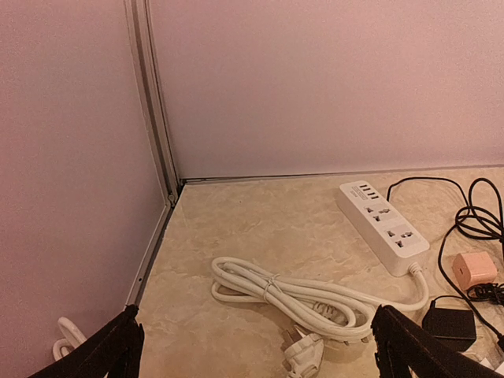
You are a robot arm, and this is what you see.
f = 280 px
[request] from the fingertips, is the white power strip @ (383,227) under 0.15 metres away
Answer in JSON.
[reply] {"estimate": false}
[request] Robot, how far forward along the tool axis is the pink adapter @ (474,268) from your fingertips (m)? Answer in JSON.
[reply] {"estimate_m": 0.102}
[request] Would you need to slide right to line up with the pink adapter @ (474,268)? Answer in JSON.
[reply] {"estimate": true}
